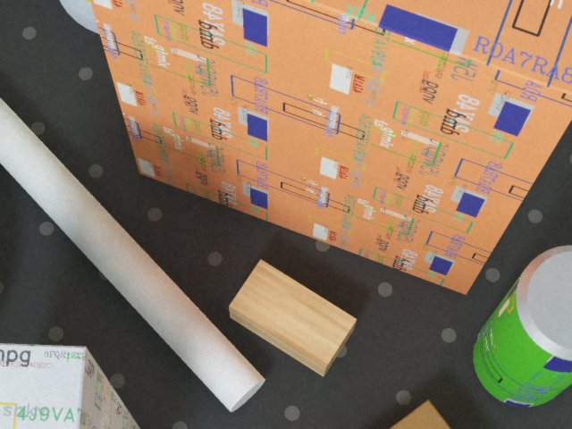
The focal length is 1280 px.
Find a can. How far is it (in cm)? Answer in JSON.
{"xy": [530, 334], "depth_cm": 56.3}
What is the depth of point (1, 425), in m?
0.462
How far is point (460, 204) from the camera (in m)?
0.576
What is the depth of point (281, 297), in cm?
67.4
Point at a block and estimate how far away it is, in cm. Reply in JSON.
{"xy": [291, 317], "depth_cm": 67.1}
